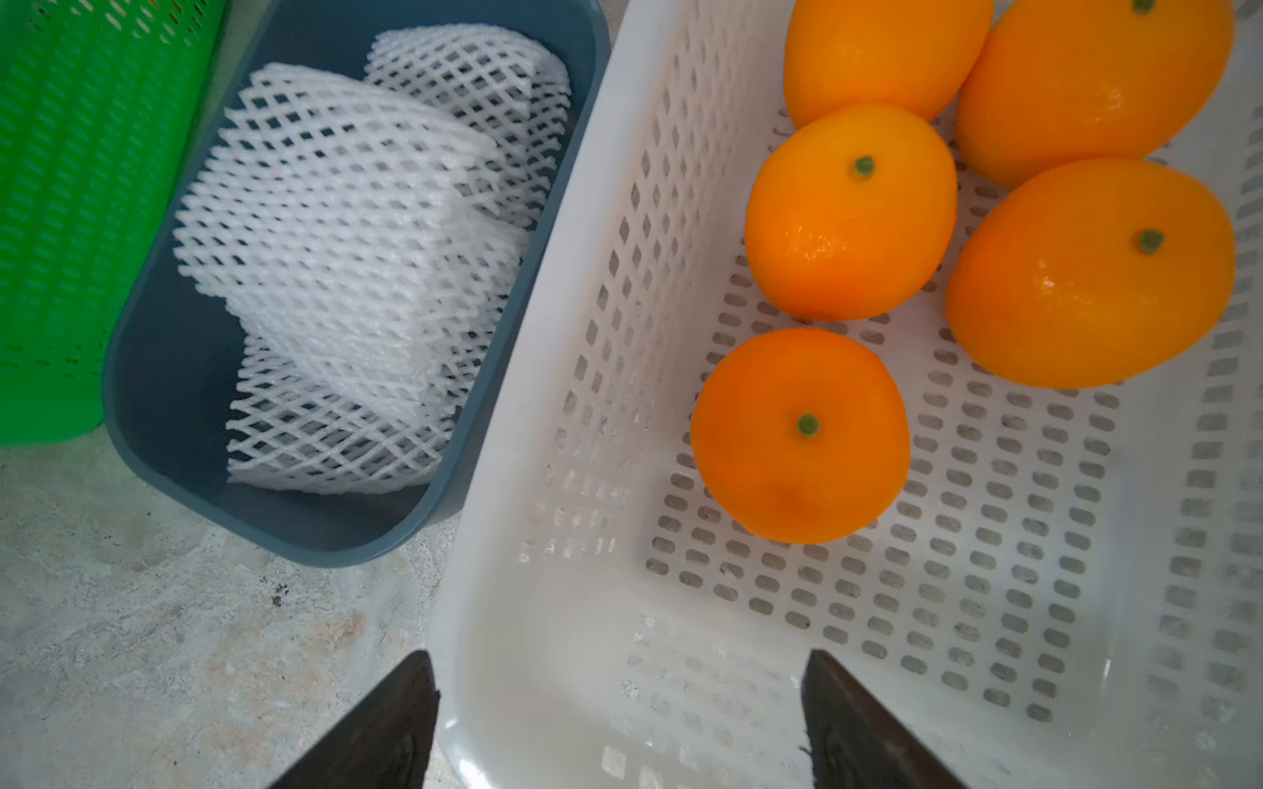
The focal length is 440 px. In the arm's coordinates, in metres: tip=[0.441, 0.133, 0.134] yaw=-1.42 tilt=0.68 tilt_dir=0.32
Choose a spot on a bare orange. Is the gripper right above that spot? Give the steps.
Bare orange: pixel (800, 423)
Where the gripper would land: (646, 589)
Error right in the picture ≈ 0.053 m
Error up in the picture ≈ 0.059 m
Picture right, in the arm's axes = (cos(yaw), sin(yaw)) = (cos(-1.42), sin(-1.42)) = (0.150, -0.989)
Picture up, in the arm's axes = (-sin(yaw), cos(yaw)) = (0.989, 0.150)
Move = error right · picture right + error up · picture up = 0.053 · (0.150, -0.989) + 0.059 · (0.989, 0.150) = (0.066, -0.044) m
New position = tip + move = (0.441, 0.133) + (0.066, -0.044) = (0.507, 0.089) m
Length of the move = √(0.066² + (-0.044)²) = 0.079 m
Lined up (within 0.02 m)? 0.079 ≥ 0.02, so no
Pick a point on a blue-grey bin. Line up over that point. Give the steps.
Blue-grey bin: pixel (173, 359)
Where the gripper would land: (646, 589)
Error right in the picture ≈ -0.213 m
Error up in the picture ≈ 0.094 m
Picture right, in the arm's axes = (cos(yaw), sin(yaw)) = (cos(-1.42), sin(-1.42)) = (0.150, -0.989)
Picture up, in the arm's axes = (-sin(yaw), cos(yaw)) = (0.989, 0.150)
Move = error right · picture right + error up · picture up = -0.213 · (0.150, -0.989) + 0.094 · (0.989, 0.150) = (0.061, 0.225) m
New position = tip + move = (0.441, 0.133) + (0.061, 0.225) = (0.502, 0.358) m
Length of the move = √(0.061² + 0.225²) = 0.233 m
Lined up before moving (within 0.02 m)? 0.233 ≥ 0.02, so no
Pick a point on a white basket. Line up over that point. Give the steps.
White basket: pixel (1041, 609)
Where the gripper would land: (646, 589)
Error right in the picture ≈ 0.162 m
Error up in the picture ≈ -0.001 m
Picture right, in the arm's axes = (cos(yaw), sin(yaw)) = (cos(-1.42), sin(-1.42)) = (0.150, -0.989)
Picture up, in the arm's axes = (-sin(yaw), cos(yaw)) = (0.989, 0.150)
Move = error right · picture right + error up · picture up = 0.162 · (0.150, -0.989) + (-0.001) · (0.989, 0.150) = (0.023, -0.160) m
New position = tip + move = (0.441, 0.133) + (0.023, -0.160) = (0.464, -0.027) m
Length of the move = √(0.023² + (-0.160)²) = 0.162 m
Lined up before moving (within 0.02 m)? 0.162 ≥ 0.02, so no
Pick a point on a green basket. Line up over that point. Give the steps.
Green basket: pixel (102, 64)
Where the gripper would land: (646, 589)
Error right in the picture ≈ -0.278 m
Error up in the picture ≈ 0.243 m
Picture right, in the arm's axes = (cos(yaw), sin(yaw)) = (cos(-1.42), sin(-1.42)) = (0.150, -0.989)
Picture up, in the arm's axes = (-sin(yaw), cos(yaw)) = (0.989, 0.150)
Move = error right · picture right + error up · picture up = -0.278 · (0.150, -0.989) + 0.243 · (0.989, 0.150) = (0.199, 0.311) m
New position = tip + move = (0.441, 0.133) + (0.199, 0.311) = (0.640, 0.444) m
Length of the move = √(0.199² + 0.311²) = 0.369 m
Lined up before moving (within 0.02 m)? 0.369 ≥ 0.02, so no
